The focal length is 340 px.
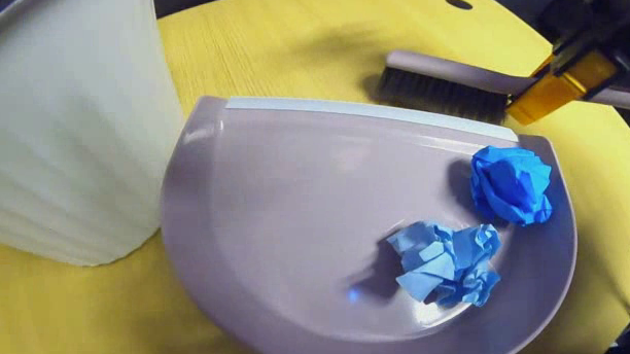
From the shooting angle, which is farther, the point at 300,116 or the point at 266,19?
the point at 266,19

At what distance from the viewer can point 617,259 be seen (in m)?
0.22

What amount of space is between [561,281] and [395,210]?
0.09m

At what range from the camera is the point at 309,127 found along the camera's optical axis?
0.575ft

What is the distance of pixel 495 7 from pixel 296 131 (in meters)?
0.52

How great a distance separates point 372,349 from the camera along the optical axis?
0.12m

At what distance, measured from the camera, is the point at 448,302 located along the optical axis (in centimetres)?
13.4

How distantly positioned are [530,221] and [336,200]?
10.0 cm

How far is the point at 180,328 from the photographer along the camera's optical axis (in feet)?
0.62

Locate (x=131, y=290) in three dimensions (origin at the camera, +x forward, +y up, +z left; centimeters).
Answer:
(20.2, -8.2, 14.0)

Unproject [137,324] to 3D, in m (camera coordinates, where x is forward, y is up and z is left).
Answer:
(0.189, -0.106, 0.135)

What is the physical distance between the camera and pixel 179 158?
154mm

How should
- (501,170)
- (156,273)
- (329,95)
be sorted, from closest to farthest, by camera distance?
(501,170), (156,273), (329,95)

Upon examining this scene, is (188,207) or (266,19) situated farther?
(266,19)

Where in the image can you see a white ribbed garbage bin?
(56,122)

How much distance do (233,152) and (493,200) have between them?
0.14 m

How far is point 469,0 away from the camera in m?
0.44

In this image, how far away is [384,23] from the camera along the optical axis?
367mm

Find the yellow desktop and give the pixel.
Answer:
(66,349)

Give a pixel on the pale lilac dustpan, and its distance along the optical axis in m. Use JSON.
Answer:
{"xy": [313, 205], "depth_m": 0.162}

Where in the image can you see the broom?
(447, 83)
